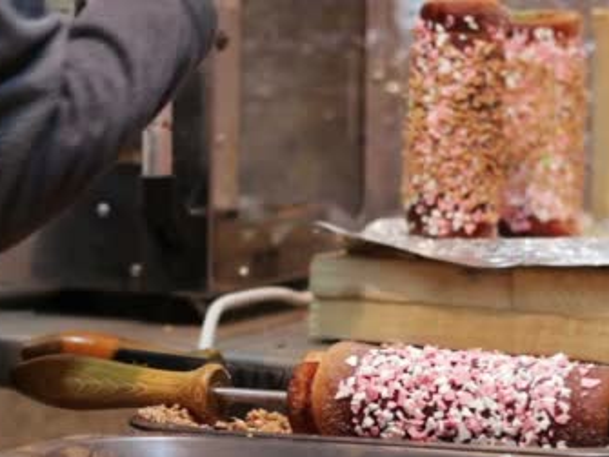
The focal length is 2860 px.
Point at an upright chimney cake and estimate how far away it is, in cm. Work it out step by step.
Position in the image: (544, 124)
Opposite edges: (544, 235), (546, 11)
Apparent span = √((546 - 544)² + (235 - 11)²) = 224 px
True span ≈ 21.9 cm
Depth = focal length · true span / apparent span = 2860 · 21.9 / 224 = 279.6 cm
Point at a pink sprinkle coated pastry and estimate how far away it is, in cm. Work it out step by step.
Position in the image: (462, 396)
Opposite edges: (337, 392), (597, 386)
Apparent span = √((597 - 337)² + (392 - 386)²) = 260 px
True span ≈ 18.7 cm
Depth = focal length · true span / apparent span = 2860 · 18.7 / 260 = 205.7 cm
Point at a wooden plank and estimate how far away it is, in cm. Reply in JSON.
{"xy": [553, 335], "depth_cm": 263.1}
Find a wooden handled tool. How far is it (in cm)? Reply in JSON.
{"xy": [217, 394], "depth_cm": 214.4}
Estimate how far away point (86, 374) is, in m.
2.198
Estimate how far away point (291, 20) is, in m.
3.250
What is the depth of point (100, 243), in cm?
307.1
